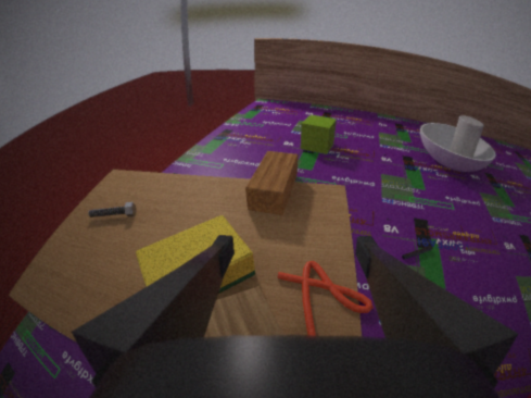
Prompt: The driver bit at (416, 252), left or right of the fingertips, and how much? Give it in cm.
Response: To line the gripper up with the driver bit at (416, 252), it needs to move 12.3 centimeters to the right.

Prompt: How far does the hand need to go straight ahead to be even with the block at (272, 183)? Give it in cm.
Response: Moving straight along its axis, the tool tip reaches the level of the block at (272, 183) after 15.6 centimeters.

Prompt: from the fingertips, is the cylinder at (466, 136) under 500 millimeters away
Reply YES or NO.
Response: YES

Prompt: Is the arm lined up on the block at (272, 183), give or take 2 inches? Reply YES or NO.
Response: YES

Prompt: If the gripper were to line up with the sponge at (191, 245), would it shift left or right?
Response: To bring the tool in line with the sponge at (191, 245), nudge it left.

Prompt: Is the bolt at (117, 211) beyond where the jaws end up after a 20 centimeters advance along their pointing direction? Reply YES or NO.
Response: NO

